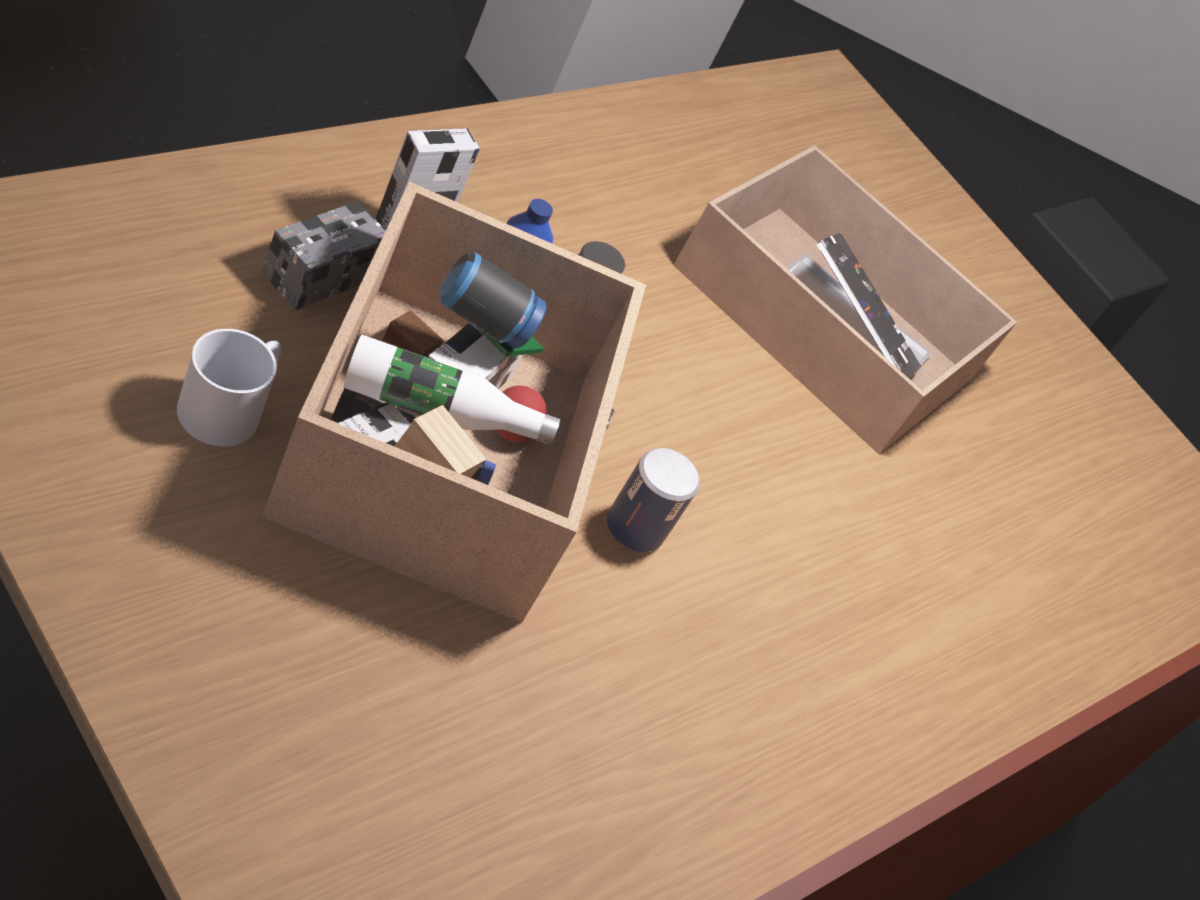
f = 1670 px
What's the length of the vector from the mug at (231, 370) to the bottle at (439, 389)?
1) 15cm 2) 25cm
2
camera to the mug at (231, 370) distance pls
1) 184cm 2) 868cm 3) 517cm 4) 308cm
1
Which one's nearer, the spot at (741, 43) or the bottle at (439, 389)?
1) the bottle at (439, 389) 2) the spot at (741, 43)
1
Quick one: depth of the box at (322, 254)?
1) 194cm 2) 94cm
1
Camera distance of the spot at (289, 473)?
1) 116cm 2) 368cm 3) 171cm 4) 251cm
3
